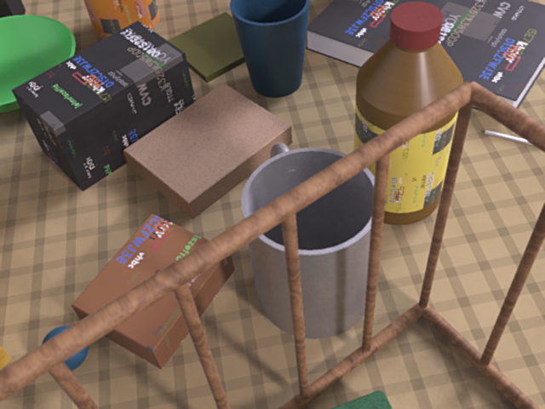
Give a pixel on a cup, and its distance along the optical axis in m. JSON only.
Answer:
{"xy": [272, 43], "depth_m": 0.512}

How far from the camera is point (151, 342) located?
391 mm

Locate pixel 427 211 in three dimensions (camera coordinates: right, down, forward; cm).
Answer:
(11.5, 0.5, 46.4)

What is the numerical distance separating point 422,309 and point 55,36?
0.44m

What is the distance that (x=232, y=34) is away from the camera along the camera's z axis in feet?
2.04

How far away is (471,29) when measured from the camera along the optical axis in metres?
0.57

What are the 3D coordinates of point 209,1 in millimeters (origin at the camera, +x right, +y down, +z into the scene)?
(-68, -219, 674)

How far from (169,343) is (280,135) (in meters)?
0.19

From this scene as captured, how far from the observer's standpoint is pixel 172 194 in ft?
1.59

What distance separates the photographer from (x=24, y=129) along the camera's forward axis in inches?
22.30

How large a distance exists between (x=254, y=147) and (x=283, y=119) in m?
0.06

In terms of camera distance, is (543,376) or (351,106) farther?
(351,106)

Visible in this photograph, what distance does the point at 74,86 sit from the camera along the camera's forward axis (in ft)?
1.60

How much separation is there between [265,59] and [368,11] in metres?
0.14

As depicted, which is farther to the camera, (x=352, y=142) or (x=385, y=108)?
(x=352, y=142)

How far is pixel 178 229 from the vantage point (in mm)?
446

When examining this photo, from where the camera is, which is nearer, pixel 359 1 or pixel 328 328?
pixel 328 328

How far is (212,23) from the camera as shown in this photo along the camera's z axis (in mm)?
636
